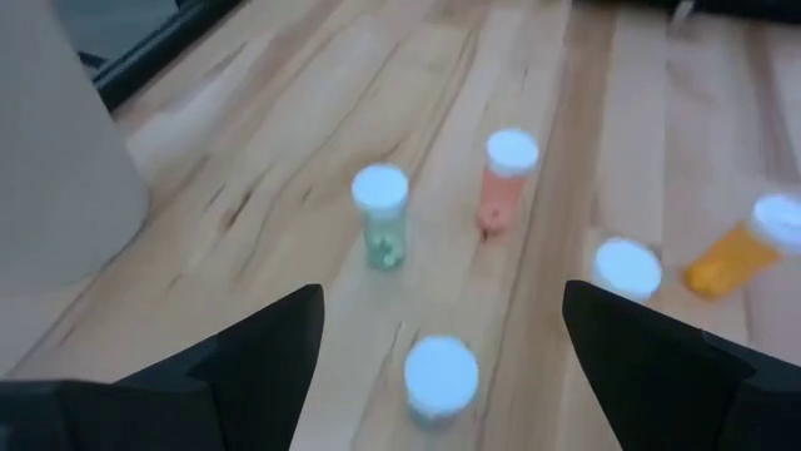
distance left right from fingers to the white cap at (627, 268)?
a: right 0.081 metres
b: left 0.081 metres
a

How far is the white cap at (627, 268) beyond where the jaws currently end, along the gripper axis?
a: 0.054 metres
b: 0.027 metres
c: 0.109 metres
a

